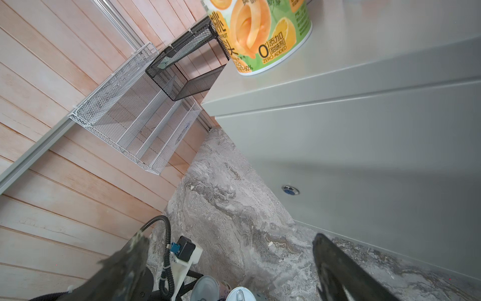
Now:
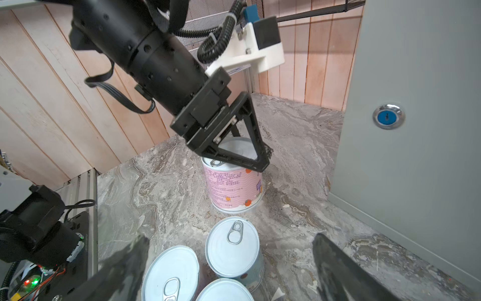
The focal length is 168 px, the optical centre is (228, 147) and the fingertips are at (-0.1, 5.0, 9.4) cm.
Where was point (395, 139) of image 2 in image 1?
[302, 198]
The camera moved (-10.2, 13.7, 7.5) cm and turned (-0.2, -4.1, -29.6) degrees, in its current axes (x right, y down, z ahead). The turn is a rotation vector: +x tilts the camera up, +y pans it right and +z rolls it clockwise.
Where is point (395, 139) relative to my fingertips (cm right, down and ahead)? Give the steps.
Match in image 1: (302, 198)
Lens distortion: small
Without the rotation = (302, 198) rotated by (0.2, 4.1, 29.6) degrees = (280, 233)
Parallax in x = 280 − 395 = -115 px
Pixels from centre = 280 − 228 = 52 px
Depth = (focal length × move right − pixels from centre × move ahead) ÷ parallax = (168 × (-10.2) − 52 × 7.5) ÷ (-115) = (-1713.6 − 390) ÷ (-115) = -2103.6 ÷ (-115) = 18.3 cm
Right of the camera = (x − centre x) × depth ÷ focal length = (395 − 228) × 18.3 ÷ 168 = 18.2 cm
Down from the camera = (y − centre y) × depth ÷ focal length = (139 − 147) × 18.3 ÷ 168 = -0.9 cm
From the fingertips = (right, down, depth) − fingertips = (18.2, -0.9, 18.3) − (-0.1, 5.0, 9.4) = (18.3, -5.9, 8.9) cm
Between the fingers? no
